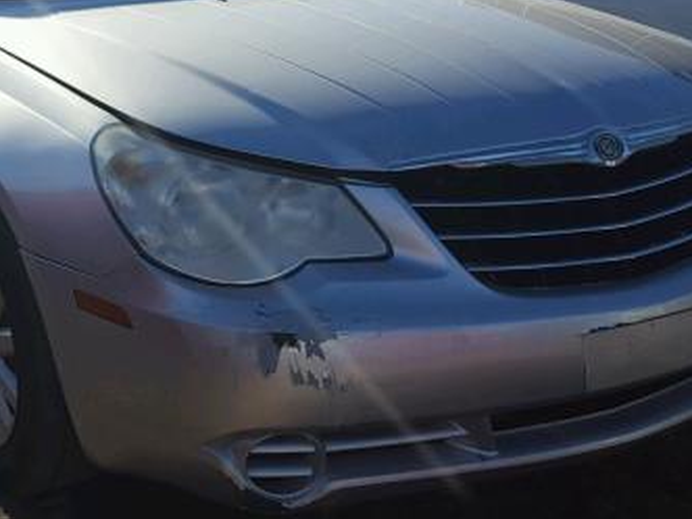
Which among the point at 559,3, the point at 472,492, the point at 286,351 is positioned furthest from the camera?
the point at 559,3

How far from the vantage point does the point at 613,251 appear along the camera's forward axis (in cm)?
257

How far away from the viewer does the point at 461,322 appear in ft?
7.63

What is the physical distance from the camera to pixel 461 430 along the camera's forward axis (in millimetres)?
2420

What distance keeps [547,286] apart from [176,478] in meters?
0.79

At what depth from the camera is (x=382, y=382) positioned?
7.50 feet

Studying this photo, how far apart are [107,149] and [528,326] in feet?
2.82

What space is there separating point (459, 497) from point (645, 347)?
2.31 ft

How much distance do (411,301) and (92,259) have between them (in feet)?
1.99

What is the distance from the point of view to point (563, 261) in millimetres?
2502

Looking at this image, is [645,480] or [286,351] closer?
[286,351]

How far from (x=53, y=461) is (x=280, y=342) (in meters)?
0.75

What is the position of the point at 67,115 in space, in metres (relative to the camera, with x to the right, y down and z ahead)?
(-0.56, -0.29, 2.54)

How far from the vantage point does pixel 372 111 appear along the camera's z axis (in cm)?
251

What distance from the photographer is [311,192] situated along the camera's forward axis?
7.84 ft

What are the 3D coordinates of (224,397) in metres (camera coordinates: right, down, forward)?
(-0.22, 0.24, 2.28)

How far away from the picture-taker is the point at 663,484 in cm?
310

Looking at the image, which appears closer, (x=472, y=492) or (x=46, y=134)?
(x=46, y=134)

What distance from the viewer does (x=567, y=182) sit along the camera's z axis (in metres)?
2.54

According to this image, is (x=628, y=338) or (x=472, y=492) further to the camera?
(x=472, y=492)

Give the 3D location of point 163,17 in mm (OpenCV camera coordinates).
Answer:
(-433, -576, 3005)

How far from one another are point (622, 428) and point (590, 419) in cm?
7

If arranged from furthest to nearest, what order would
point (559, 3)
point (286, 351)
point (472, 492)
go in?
1. point (559, 3)
2. point (472, 492)
3. point (286, 351)
